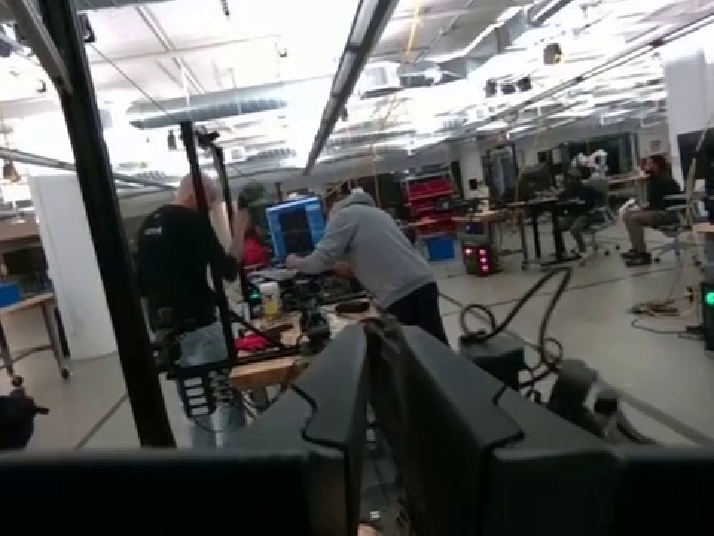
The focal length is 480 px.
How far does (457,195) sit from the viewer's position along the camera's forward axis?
6.111 meters

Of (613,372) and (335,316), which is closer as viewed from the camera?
(335,316)

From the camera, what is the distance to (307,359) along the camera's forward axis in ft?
6.392

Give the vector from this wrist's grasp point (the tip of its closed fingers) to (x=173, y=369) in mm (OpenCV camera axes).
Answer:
(-777, 408, 1891)

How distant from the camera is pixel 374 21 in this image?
2462mm

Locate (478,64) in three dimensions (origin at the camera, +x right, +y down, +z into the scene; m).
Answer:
(1.323, -2.226, 5.312)

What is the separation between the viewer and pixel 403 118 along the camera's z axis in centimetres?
573.8

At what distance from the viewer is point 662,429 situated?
8.339 ft

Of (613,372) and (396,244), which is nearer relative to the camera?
(396,244)

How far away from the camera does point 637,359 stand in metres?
3.384

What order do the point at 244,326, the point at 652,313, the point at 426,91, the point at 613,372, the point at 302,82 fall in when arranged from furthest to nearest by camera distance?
the point at 426,91 → the point at 302,82 → the point at 652,313 → the point at 613,372 → the point at 244,326

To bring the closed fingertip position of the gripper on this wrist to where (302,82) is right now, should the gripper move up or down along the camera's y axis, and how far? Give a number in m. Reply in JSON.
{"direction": "up", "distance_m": 1.994}

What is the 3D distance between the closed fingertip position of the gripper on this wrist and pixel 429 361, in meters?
0.024

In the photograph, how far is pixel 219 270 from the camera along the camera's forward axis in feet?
6.854

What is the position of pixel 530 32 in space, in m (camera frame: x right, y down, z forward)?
(1.689, -2.305, 4.739)

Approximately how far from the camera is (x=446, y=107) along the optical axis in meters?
5.698

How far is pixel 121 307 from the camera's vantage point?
25.45 inches

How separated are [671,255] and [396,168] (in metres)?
3.248

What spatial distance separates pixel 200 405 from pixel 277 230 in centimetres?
171.7

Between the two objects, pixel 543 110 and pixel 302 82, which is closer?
pixel 302 82

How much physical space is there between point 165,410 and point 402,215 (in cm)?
554.2

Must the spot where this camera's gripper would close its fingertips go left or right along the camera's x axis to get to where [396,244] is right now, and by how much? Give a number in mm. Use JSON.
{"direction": "right", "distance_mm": 182}

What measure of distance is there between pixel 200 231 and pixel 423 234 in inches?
174.12

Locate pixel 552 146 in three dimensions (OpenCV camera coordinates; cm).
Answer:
(234.2, -145.7, 585.6)

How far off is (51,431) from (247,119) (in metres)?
3.619

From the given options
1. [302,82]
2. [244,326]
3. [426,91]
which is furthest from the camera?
[426,91]

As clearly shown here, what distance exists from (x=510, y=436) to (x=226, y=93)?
5515 millimetres
